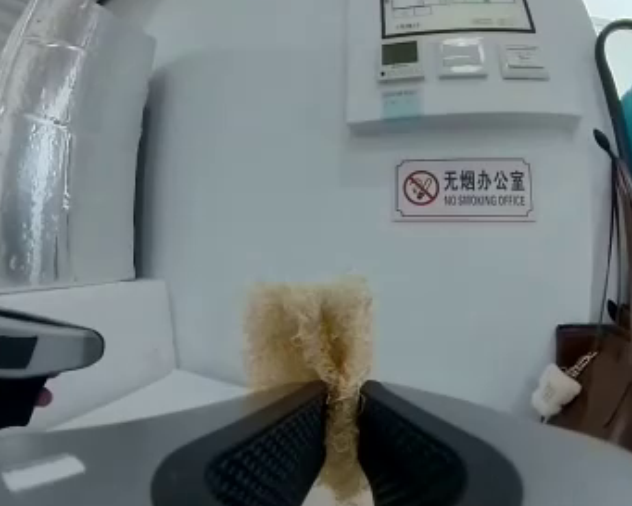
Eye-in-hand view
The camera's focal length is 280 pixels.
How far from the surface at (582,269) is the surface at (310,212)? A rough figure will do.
52 centimeters.

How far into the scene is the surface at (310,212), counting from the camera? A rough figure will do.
56 centimeters.

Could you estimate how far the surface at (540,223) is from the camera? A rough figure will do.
39 centimeters.

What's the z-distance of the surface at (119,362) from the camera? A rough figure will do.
55 centimeters.

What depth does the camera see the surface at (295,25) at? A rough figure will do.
57 centimeters.

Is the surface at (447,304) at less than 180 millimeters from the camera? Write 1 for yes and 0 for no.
0

